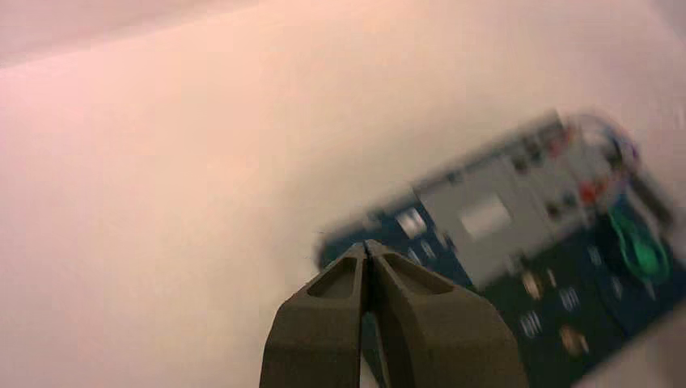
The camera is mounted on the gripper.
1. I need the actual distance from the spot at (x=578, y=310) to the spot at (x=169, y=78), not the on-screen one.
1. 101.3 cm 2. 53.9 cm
2. 53.9 cm
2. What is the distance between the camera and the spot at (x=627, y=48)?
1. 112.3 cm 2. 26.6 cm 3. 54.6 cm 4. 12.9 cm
3. 54.6 cm
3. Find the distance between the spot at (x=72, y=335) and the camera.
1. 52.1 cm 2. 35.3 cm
2. 35.3 cm
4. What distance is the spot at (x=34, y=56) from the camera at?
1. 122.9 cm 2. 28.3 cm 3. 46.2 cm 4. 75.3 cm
3. 46.2 cm
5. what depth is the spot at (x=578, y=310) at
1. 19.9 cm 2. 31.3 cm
2. 31.3 cm
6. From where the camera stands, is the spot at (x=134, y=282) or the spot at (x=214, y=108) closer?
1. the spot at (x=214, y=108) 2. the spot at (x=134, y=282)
2. the spot at (x=134, y=282)
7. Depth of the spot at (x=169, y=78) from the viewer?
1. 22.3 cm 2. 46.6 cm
2. 46.6 cm
